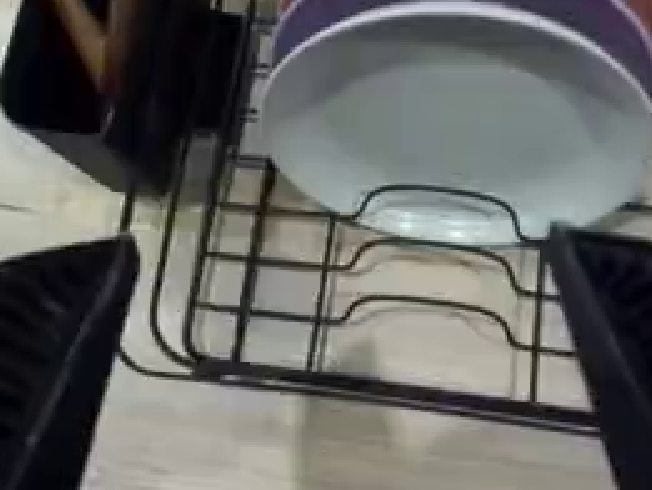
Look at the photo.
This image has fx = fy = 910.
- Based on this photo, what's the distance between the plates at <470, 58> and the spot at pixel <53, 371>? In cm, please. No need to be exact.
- 28 centimetres
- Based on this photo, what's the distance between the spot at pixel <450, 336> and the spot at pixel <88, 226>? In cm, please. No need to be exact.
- 20 centimetres
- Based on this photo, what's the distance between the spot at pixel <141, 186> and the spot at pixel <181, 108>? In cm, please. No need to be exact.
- 4 centimetres
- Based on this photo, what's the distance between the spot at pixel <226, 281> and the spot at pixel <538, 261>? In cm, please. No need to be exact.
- 17 centimetres
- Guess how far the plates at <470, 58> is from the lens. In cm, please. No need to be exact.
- 38 centimetres
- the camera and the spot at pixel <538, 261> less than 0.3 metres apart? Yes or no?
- no
